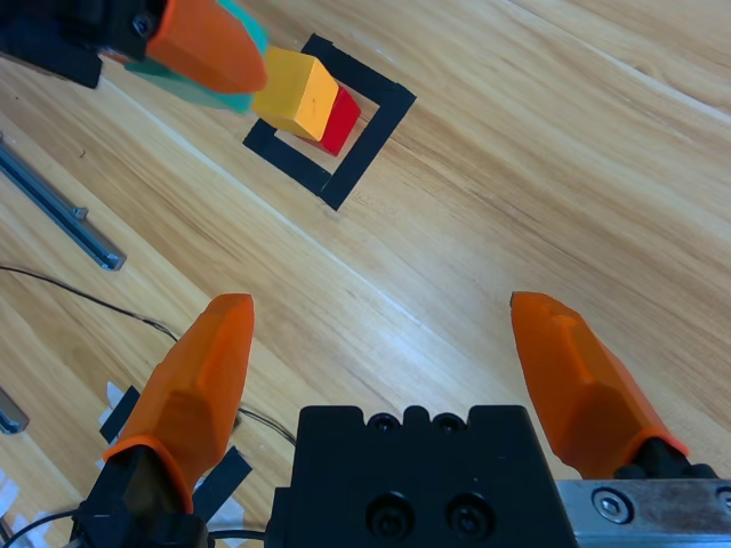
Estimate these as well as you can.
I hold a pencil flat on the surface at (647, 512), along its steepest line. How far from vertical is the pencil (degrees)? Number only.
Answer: 34
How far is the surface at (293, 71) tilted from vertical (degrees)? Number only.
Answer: 89
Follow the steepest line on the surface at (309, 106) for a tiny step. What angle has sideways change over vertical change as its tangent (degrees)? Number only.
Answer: 4
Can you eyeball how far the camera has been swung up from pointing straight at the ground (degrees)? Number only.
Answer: 16
